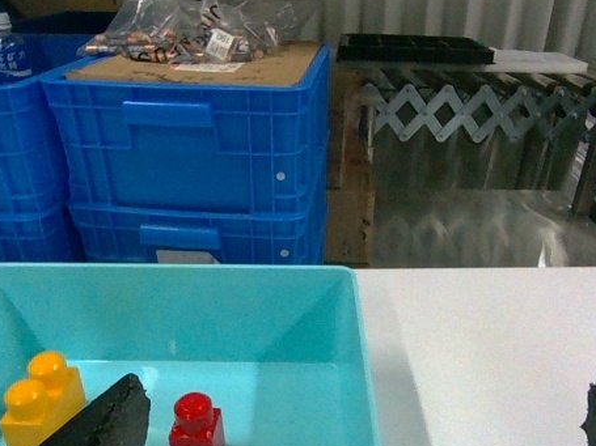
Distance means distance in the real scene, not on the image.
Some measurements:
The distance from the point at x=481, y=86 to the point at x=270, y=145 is 1.07 meters.
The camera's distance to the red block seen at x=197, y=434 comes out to 0.35 meters.
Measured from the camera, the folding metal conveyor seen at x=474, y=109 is 1.51 meters away.
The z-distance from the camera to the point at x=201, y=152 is 0.64 meters.
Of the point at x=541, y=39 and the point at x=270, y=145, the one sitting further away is the point at x=541, y=39.
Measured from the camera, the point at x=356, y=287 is 0.41 meters away.
